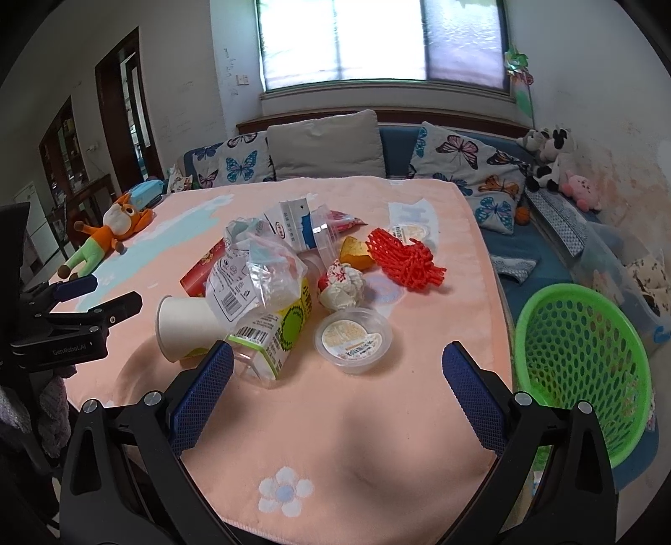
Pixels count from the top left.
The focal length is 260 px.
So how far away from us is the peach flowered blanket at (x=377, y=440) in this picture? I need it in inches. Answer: 6.9
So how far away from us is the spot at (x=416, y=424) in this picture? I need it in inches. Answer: 7.1
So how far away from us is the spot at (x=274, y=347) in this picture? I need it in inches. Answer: 8.4
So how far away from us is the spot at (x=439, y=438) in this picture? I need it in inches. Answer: 6.6
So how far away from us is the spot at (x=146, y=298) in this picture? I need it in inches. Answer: 13.2
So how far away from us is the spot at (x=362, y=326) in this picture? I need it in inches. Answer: 9.8
